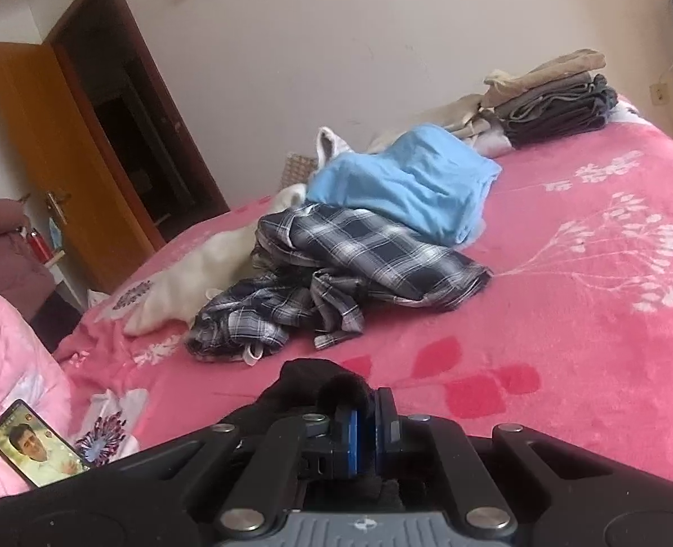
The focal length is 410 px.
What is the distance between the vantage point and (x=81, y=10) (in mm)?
1920

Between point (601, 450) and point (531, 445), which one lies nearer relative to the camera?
point (531, 445)

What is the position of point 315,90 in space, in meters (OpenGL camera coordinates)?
(-0.100, 0.801, -1.727)

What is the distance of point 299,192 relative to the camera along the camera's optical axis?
1.814 ft

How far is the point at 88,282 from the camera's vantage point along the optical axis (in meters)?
1.93

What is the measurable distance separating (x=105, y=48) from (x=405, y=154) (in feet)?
7.93

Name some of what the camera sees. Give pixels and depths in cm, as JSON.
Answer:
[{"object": "plaid shirt", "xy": [347, 255], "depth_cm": 43.6}]

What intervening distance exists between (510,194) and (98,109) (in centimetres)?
271.4

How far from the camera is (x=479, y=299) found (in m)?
0.38

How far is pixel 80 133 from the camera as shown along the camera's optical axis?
2.07m

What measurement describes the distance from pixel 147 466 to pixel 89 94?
2998mm

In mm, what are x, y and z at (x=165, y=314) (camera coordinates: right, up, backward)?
(-275, -62, -638)

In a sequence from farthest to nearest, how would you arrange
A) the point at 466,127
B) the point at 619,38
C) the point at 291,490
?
the point at 619,38 → the point at 466,127 → the point at 291,490

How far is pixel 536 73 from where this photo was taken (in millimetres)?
639

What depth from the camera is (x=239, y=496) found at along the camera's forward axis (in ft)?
0.20

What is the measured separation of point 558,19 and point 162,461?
1.78m

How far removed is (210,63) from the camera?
5.917 ft

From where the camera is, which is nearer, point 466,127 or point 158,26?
point 466,127
